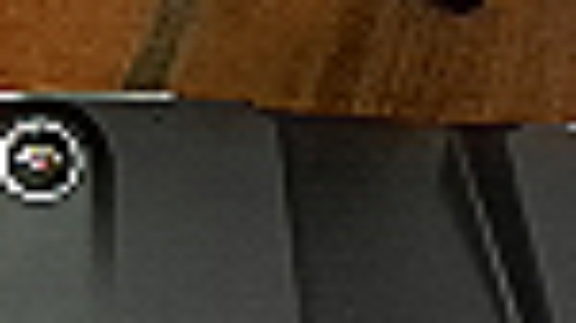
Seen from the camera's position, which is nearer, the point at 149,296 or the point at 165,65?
the point at 149,296

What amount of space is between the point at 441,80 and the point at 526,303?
43.7 centimetres

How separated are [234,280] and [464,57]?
0.613 metres

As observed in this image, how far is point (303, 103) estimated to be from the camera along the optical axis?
866 millimetres

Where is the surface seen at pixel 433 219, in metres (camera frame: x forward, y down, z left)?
(0.585, 0.044, -0.110)

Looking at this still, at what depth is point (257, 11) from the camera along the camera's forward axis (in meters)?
0.870

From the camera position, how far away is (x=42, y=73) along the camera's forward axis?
28.70 inches

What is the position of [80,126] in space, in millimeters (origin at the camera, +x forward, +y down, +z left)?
(458, -23, 140)

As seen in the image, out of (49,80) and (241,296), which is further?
(49,80)

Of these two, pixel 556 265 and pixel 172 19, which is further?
pixel 172 19

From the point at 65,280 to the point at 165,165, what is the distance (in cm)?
10.3

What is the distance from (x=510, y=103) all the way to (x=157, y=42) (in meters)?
0.472

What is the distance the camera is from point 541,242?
569mm

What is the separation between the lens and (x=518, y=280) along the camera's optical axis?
0.572 m

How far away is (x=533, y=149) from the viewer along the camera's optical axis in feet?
1.972

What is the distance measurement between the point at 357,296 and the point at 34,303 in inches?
9.22

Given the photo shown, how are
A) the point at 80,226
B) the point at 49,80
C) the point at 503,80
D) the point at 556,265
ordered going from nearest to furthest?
the point at 80,226, the point at 556,265, the point at 49,80, the point at 503,80

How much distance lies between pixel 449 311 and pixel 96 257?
10.53 inches

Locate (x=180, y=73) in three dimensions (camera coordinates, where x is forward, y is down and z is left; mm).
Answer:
(806, -104, 126)

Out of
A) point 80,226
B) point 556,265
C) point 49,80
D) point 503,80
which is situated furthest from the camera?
point 503,80

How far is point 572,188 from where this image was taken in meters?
0.599

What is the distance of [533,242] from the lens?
567mm

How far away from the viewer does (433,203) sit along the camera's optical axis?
0.592m
